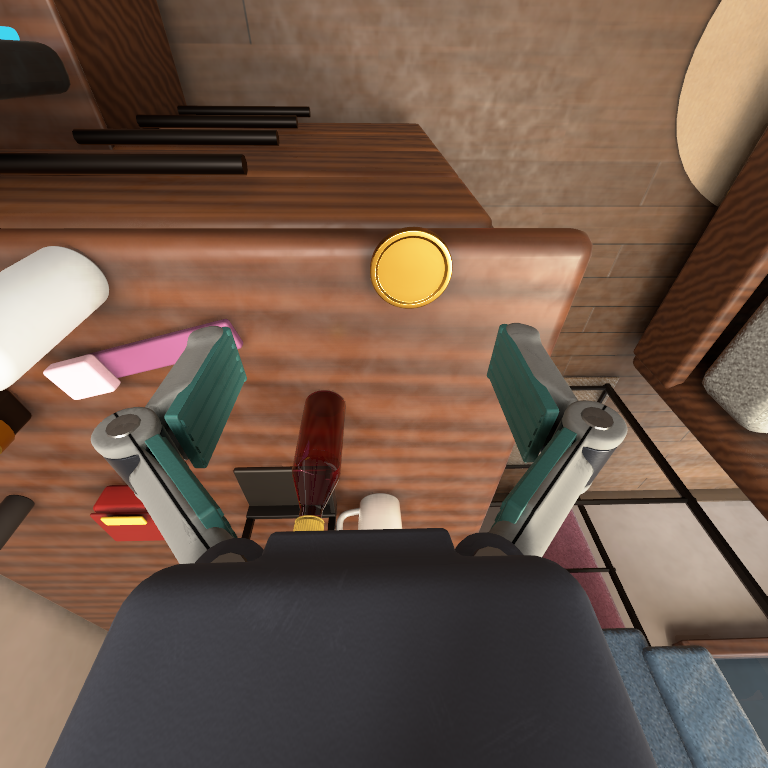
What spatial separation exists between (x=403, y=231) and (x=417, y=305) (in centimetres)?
7.3

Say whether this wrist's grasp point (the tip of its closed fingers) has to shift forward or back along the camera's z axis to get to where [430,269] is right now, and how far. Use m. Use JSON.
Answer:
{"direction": "forward", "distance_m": 0.192}

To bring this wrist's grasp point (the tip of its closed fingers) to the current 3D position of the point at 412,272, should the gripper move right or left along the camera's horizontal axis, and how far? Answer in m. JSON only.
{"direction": "right", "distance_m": 0.033}

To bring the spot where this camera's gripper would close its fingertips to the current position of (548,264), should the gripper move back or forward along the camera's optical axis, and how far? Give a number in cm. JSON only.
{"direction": "forward", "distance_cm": 20.5}

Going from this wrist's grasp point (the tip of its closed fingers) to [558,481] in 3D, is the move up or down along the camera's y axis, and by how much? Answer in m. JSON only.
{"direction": "down", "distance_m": 0.035}

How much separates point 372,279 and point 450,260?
73 mm

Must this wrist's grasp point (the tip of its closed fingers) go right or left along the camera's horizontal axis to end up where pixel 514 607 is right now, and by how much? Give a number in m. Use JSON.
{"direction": "right", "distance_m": 0.025}

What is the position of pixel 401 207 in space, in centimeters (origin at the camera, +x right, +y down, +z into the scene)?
(2.0, -20.2, 40.6)

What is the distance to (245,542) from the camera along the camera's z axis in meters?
0.068

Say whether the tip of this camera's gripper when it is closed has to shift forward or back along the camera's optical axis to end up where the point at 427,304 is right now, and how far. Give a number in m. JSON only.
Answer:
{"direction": "forward", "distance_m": 0.215}

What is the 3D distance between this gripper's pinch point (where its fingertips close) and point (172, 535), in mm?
84

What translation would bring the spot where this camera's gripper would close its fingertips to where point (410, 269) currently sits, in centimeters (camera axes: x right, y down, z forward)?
(3.1, -9.3, 19.1)

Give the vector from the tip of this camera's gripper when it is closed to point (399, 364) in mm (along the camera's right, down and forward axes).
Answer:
(25, -10, 284)

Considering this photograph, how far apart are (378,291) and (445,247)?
7.2 centimetres

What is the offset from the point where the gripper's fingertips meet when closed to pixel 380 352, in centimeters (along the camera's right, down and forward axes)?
(0.2, -2.3, 27.1)

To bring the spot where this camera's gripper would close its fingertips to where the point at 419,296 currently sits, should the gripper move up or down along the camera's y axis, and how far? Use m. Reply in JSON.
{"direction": "up", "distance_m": 0.073}

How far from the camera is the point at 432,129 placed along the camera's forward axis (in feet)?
3.473

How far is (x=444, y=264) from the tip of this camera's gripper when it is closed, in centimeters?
22.1

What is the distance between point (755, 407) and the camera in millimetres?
1062

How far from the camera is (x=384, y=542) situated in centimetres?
6.1
